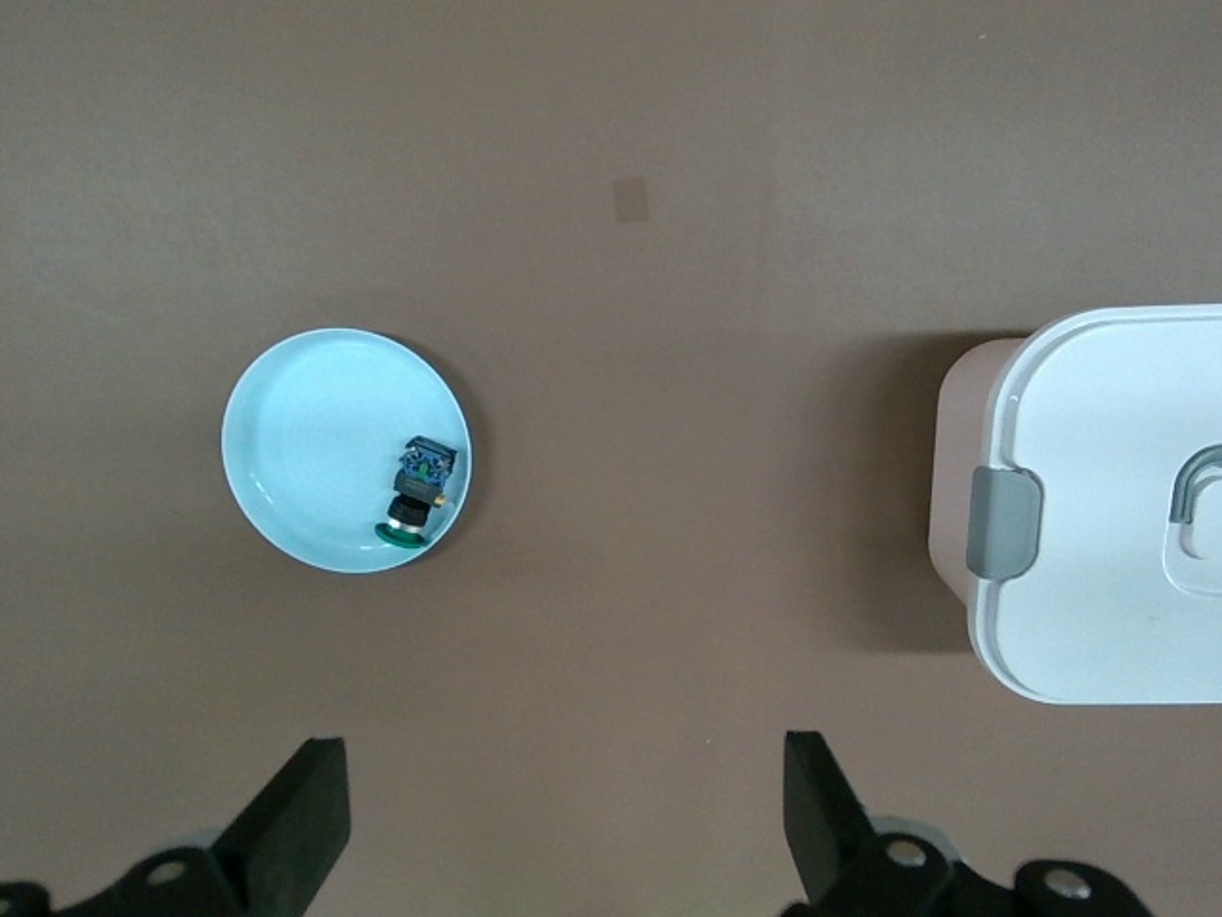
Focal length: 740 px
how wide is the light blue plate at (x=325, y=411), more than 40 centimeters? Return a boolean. False
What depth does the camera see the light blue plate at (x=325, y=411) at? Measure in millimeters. It's about 555 millimeters away.
